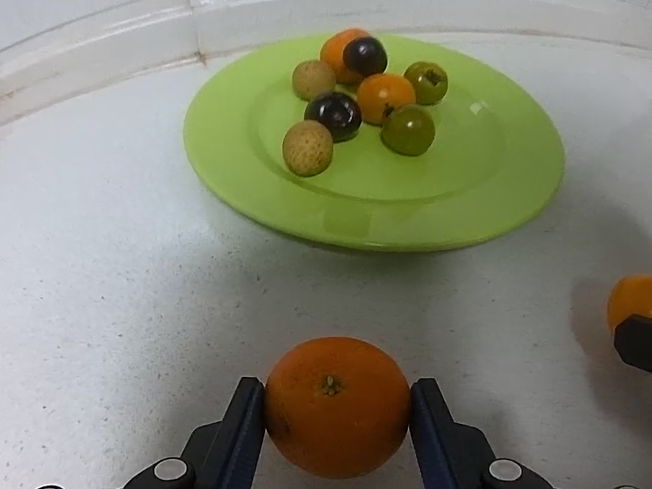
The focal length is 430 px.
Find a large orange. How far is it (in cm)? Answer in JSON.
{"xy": [335, 397], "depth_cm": 10.0}
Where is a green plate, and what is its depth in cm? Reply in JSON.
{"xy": [491, 169], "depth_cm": 21.7}
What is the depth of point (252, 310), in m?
0.172
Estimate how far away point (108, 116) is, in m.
0.263
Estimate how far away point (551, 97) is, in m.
0.293
